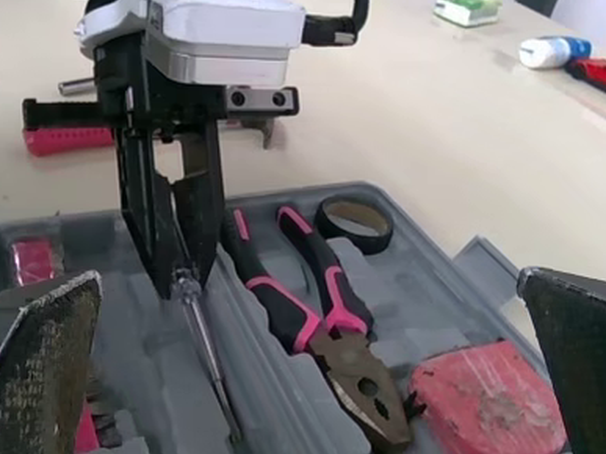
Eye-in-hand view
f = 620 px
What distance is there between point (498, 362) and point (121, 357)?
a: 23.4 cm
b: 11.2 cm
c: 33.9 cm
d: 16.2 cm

d

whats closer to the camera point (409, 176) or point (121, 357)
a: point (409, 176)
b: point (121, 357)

b

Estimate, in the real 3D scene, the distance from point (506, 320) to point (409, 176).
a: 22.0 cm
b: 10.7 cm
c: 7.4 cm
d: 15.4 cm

d

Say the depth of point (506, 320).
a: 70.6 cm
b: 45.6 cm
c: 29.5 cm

c

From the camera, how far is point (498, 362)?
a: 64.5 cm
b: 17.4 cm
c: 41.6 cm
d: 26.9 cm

d

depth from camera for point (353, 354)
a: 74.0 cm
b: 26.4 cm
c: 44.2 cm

b

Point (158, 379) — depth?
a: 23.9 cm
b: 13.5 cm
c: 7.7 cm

a

